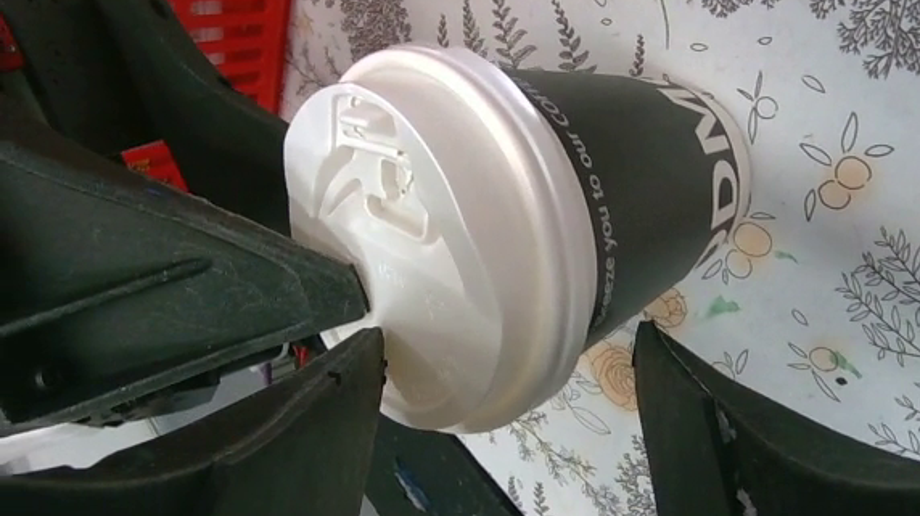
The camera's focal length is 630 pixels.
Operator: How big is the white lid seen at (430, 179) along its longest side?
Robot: Roughly 8.2 centimeters.
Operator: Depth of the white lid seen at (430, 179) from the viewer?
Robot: About 11.6 centimeters from the camera.
